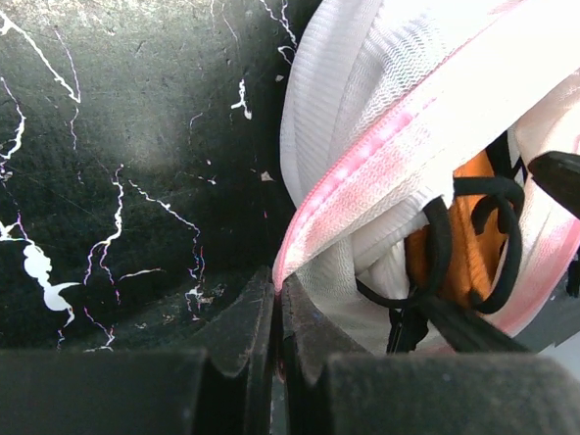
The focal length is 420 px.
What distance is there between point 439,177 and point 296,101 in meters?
0.073

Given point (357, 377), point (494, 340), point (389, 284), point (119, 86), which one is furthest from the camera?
point (119, 86)

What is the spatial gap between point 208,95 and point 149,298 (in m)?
0.088

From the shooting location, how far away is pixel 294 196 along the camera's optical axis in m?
0.174

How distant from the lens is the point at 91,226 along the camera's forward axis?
0.159 m

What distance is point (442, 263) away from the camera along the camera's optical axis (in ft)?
0.399

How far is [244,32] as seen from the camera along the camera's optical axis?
0.171 metres

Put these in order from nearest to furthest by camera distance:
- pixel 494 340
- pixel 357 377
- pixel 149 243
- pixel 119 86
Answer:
1. pixel 357 377
2. pixel 494 340
3. pixel 119 86
4. pixel 149 243

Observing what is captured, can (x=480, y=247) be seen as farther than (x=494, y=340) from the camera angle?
Yes

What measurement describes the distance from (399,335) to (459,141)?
0.066 metres

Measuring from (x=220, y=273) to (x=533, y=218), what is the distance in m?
0.135

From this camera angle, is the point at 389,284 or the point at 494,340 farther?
the point at 389,284

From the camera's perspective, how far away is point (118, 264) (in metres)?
0.168

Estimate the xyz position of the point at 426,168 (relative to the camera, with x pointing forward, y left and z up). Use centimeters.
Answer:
(10.5, -3.3, 1.2)

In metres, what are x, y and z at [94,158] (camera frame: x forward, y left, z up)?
(0.154, 0.072, 0.022)

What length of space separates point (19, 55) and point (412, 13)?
12.2 cm

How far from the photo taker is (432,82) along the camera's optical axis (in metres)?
0.100

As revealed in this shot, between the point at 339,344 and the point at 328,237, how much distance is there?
1.50 inches

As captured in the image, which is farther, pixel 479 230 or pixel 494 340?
pixel 479 230

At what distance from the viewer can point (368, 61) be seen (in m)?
0.116

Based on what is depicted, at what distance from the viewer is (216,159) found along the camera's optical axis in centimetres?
17.8

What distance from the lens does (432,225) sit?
115mm

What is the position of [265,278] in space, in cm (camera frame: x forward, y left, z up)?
(12.8, 0.8, -1.9)
